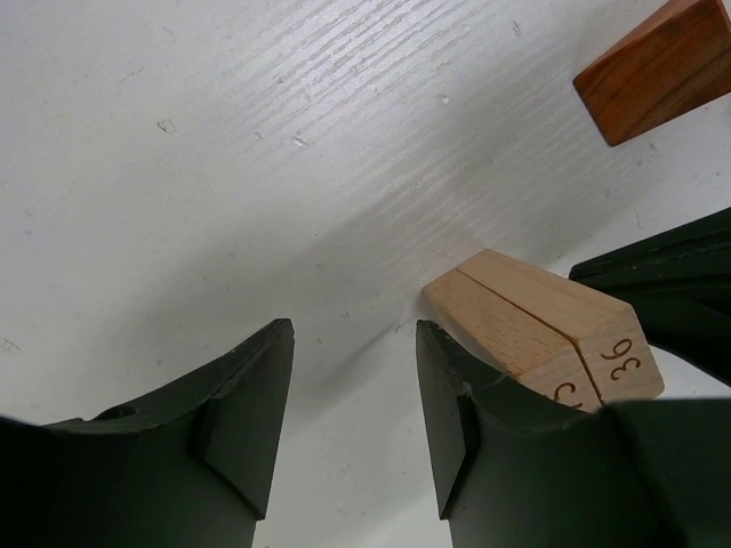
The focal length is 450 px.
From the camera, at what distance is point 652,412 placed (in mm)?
33

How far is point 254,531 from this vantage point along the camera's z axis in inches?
4.12

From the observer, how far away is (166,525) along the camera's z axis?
0.066 meters

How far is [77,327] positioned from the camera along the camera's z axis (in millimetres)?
148

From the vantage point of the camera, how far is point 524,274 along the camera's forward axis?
0.411 ft

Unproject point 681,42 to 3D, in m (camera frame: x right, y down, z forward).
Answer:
(0.095, -0.073, 0.135)

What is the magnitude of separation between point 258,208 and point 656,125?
138 mm

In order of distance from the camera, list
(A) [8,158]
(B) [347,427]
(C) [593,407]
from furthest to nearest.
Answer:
(B) [347,427]
(A) [8,158]
(C) [593,407]

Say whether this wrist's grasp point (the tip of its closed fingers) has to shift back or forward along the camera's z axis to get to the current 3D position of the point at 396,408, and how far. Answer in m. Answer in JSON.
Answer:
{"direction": "forward", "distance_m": 0.024}

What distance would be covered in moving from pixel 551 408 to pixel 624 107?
126 millimetres

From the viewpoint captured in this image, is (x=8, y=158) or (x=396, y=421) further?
(x=396, y=421)

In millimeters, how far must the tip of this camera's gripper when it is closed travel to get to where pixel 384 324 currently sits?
19

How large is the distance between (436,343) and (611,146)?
10.7cm

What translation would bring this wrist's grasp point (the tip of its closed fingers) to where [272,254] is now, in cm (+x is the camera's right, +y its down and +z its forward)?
(-2.7, -2.5, 0.3)

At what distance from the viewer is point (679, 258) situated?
0.334ft

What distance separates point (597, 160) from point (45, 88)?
0.183 m

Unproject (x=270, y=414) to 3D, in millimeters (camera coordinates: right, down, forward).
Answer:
(-26, 36, 120)

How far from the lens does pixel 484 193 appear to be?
15.9cm

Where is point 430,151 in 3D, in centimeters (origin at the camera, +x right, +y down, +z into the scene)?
(2.1, -4.4, 15.3)

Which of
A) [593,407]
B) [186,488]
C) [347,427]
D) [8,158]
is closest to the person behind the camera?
[186,488]

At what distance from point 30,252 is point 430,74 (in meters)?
0.141

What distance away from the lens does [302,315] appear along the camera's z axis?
0.159 meters

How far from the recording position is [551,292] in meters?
0.110

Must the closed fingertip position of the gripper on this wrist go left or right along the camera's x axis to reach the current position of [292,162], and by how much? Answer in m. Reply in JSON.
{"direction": "left", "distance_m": 0.019}

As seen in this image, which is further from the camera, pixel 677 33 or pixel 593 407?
pixel 677 33

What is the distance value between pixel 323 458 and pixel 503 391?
0.110m

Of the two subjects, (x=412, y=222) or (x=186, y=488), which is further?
(x=412, y=222)
